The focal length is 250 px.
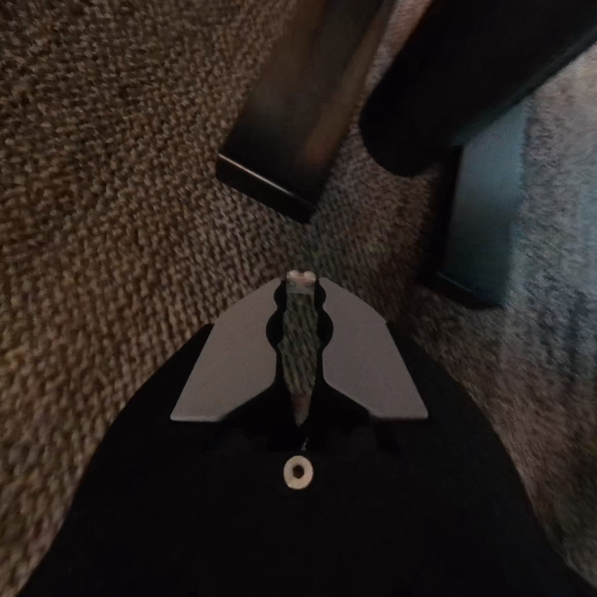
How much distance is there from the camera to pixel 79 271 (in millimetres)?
151

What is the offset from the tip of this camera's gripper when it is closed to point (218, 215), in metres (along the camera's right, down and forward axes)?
(-0.059, -0.052, 0.040)

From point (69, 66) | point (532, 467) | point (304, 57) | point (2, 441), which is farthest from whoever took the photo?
point (532, 467)

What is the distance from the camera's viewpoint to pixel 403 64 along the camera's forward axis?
0.18 metres

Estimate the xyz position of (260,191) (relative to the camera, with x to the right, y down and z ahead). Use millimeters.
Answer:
(-28, -78, 182)

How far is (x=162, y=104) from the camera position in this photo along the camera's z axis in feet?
0.60

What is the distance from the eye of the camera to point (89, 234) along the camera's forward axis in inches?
6.14

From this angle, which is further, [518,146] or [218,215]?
[518,146]

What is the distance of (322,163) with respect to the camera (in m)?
0.19

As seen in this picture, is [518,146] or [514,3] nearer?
[514,3]

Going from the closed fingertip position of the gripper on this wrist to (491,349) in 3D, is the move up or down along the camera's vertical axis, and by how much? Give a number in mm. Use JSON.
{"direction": "down", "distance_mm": 60}

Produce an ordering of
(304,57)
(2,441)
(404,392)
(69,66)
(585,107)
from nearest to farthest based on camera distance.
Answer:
1. (404,392)
2. (2,441)
3. (69,66)
4. (304,57)
5. (585,107)

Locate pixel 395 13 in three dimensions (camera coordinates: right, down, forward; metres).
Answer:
(0.109, -0.320, 0.282)

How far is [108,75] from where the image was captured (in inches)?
6.85

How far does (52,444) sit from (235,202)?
0.18 meters

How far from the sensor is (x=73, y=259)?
151mm

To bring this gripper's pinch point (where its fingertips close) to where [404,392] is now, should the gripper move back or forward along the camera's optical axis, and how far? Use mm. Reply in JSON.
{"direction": "back", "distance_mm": 75}

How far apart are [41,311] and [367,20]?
344 millimetres

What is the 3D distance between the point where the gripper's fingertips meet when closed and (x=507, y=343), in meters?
0.26

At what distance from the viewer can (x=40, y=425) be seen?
0.14m

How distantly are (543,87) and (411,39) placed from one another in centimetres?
36.7

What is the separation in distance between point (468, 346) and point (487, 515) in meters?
0.24

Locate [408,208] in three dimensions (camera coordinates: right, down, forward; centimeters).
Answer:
(10.7, -8.8, 24.4)

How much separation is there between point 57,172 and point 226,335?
16.7 cm

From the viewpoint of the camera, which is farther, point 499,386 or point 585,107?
point 585,107

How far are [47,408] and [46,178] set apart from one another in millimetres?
136

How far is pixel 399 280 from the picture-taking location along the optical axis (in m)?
0.23
